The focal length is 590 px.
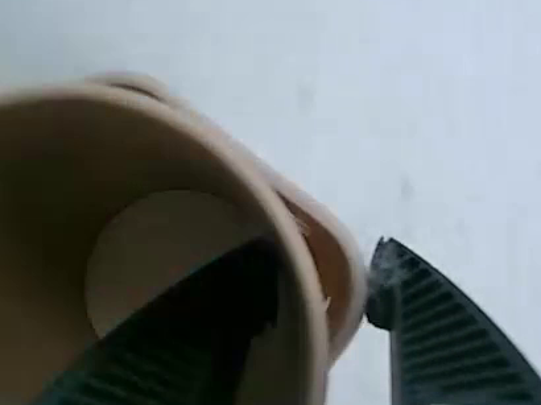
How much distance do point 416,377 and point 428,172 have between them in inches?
7.54

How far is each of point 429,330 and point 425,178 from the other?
0.588ft

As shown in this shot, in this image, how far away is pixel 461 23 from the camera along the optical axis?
272 mm

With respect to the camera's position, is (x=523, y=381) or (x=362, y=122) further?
(x=362, y=122)

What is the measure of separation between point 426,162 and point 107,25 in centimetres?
16.5

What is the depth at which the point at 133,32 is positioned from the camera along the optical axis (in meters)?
0.284

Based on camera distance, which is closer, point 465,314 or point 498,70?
point 465,314

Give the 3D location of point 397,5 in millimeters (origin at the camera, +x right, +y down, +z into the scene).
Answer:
(61, -94, 275)

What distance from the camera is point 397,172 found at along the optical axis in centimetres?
27.2

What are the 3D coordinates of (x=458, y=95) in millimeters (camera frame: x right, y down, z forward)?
(88, -50, 271)

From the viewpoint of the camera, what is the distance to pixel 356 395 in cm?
27.1

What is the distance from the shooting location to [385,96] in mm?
274

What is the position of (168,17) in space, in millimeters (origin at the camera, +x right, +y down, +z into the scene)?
(-49, -89, 284)

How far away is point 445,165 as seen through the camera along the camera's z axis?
270 mm

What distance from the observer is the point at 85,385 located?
92mm

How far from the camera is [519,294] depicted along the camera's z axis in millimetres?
266

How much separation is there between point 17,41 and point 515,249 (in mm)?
252

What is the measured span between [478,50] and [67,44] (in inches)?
7.65

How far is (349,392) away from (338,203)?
3.31 inches

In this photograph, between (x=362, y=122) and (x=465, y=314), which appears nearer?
(x=465, y=314)

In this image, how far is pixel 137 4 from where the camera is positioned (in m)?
0.285
